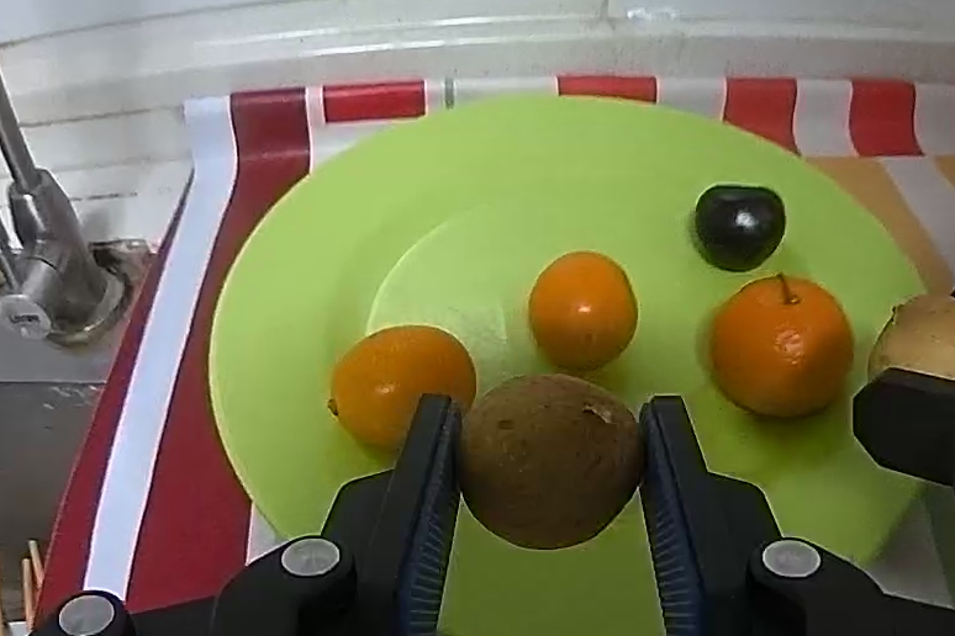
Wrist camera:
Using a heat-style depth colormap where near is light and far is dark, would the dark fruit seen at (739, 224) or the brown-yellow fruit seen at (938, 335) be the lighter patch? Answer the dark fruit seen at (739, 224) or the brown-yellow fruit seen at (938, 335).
The brown-yellow fruit
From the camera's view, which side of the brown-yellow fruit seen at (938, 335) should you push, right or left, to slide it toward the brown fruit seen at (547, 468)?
Right
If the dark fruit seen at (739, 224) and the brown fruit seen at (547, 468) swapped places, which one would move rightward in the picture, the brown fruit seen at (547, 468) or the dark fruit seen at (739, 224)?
The brown fruit
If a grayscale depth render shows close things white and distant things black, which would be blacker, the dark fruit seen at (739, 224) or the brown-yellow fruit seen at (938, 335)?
The dark fruit
